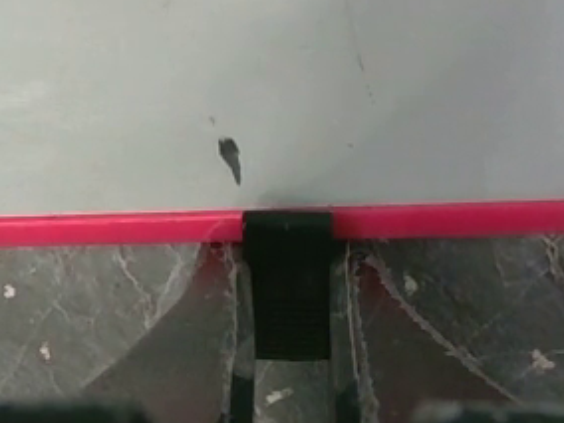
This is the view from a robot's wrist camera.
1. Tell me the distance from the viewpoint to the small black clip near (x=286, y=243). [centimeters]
Roughly 13.2 cm.
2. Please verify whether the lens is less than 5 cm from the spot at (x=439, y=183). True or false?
False.
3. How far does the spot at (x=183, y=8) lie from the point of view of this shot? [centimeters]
Roughly 13.0 cm.
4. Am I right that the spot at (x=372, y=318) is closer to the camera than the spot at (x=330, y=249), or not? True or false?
True.
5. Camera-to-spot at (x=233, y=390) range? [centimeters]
Roughly 8.3 cm.
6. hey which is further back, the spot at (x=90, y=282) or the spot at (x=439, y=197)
The spot at (x=90, y=282).
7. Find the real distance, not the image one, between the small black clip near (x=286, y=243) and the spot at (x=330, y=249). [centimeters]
Roughly 0.7 cm.
